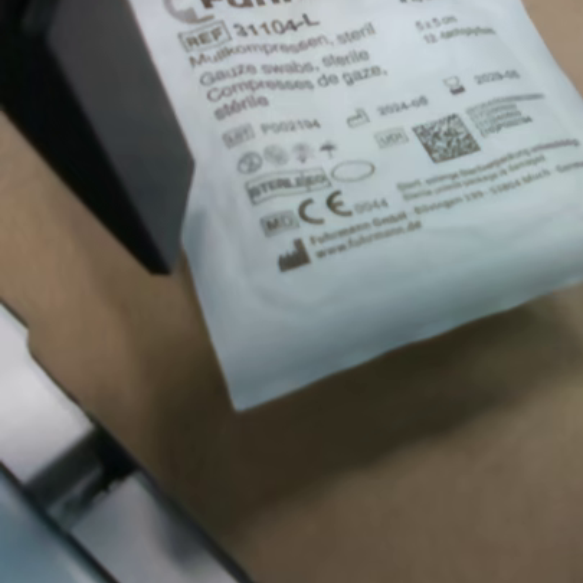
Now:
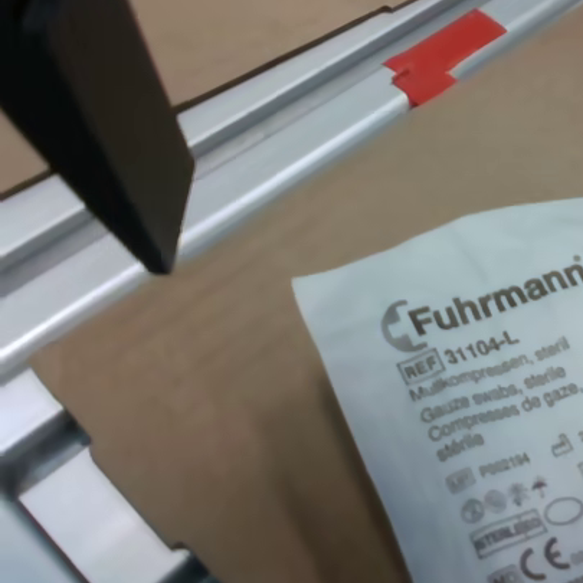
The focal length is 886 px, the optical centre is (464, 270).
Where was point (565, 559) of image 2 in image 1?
[347, 207]
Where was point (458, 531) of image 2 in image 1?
[232, 181]
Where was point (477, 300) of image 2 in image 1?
out of view
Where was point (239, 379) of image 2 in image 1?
hidden
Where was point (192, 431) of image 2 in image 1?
out of view
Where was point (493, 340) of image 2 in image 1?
[290, 21]
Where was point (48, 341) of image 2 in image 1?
out of view
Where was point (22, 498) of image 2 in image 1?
out of view
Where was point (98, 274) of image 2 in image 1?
out of view
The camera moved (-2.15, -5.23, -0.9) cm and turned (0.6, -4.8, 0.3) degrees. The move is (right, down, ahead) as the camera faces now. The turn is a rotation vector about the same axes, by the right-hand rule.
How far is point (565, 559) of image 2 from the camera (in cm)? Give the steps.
Match in image 1: (347, 207)
Lens distortion: small
Corrected for the turn = (347, 207) rotated by (-0.6, 4.8, -0.3) degrees = (422, 217)
Disparity in y = 217 - 559 = -342 px
Pixels from centre = 217 - 270 = -53 px
Depth = (focal length × move down - pixels from centre × move ahead) / disparity = (886 × (-5.23) - (-53) × (-0.9)) / (-342) = (-4633.78 - 47.7) / (-342) = -4681.48 / (-342) = 13.7 cm
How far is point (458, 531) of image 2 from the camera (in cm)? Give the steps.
Match in image 1: (232, 181)
Lens distortion: small
Corrected for the turn = (232, 181) rotated by (-0.6, 4.8, -0.3) degrees = (310, 193)
Disparity in y = 193 - 531 = -338 px
Pixels from centre = 193 - 270 = -77 px
Depth = (focal length × move down - pixels from centre × move ahead) / disparity = (886 × (-5.23) - (-77) × (-0.9)) / (-338) = (-4633.78 - 69.3) / (-338) = -4703.08 / (-338) = 13.9 cm
